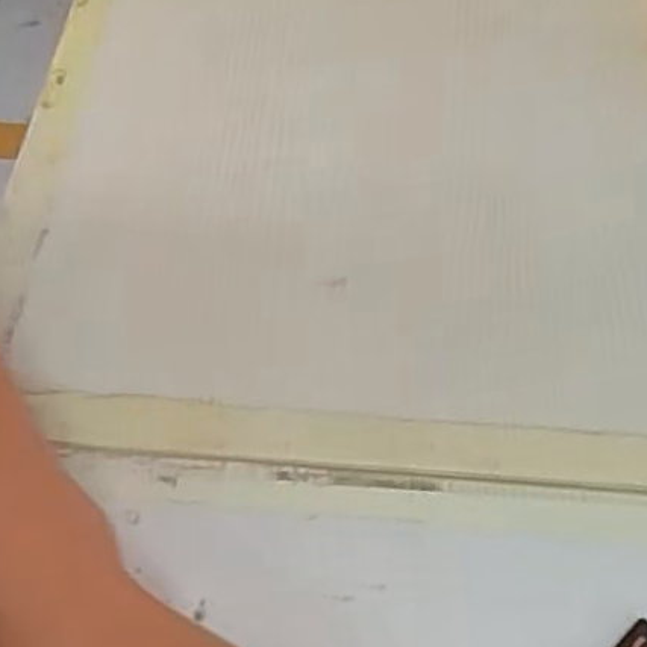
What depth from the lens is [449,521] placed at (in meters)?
0.34

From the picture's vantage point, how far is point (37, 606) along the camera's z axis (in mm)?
267

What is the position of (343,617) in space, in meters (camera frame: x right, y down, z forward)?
(0.007, 0.104, 0.325)

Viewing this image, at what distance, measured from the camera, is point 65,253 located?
1.379 ft

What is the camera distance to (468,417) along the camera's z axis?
14.49 inches

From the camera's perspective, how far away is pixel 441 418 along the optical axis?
368mm

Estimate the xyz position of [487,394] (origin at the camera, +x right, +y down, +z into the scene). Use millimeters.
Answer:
(66, 29, 374)

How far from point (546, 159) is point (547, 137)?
1.3 cm

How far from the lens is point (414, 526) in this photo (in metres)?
0.34

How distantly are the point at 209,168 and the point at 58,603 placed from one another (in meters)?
0.24

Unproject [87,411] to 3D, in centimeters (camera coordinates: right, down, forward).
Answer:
(-9.6, 3.6, 37.1)

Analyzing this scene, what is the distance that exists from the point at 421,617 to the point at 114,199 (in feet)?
0.79

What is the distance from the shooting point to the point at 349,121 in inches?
17.28

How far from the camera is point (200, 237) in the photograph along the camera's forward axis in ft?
1.41

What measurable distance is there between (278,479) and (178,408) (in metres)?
0.05

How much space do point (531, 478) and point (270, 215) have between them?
17.0cm

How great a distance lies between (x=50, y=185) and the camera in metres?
0.44
